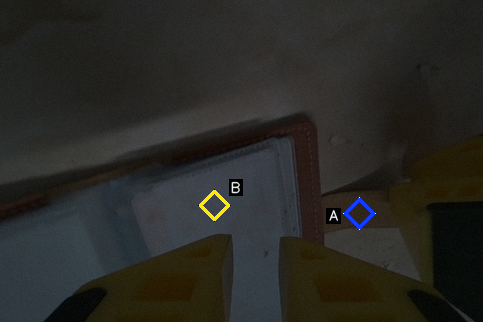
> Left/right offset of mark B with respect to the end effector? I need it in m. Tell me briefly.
Best guess: 0.016 meters left.
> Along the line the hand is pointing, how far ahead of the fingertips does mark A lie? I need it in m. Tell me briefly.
Roughly 0.069 meters ahead of the tips.
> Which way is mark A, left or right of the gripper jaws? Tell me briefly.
That's right.
